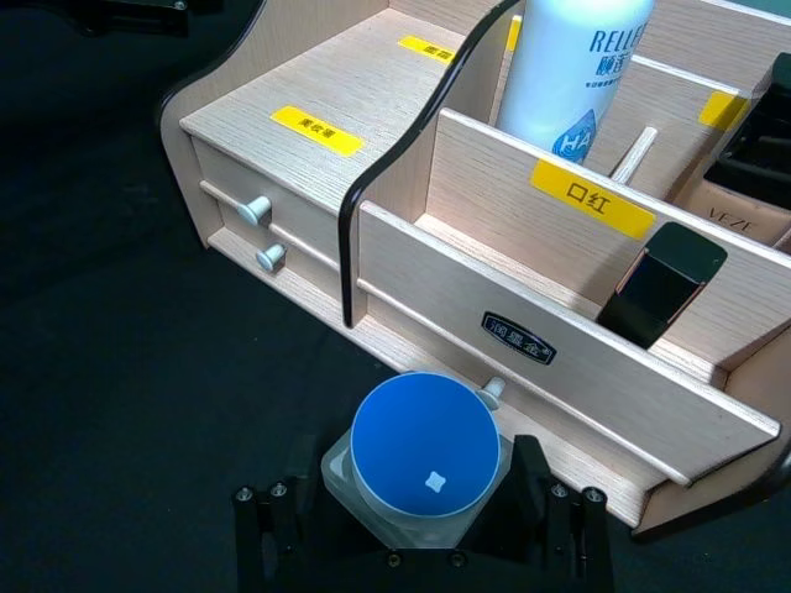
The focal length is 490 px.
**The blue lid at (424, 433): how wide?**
Approximately 5.6 cm.

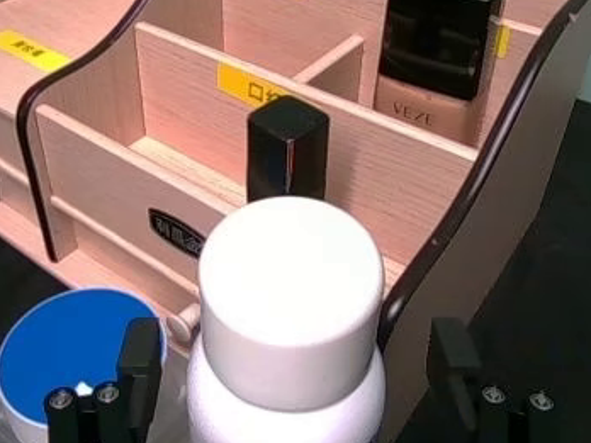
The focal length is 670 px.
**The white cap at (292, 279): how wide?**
Approximately 3.2 cm.

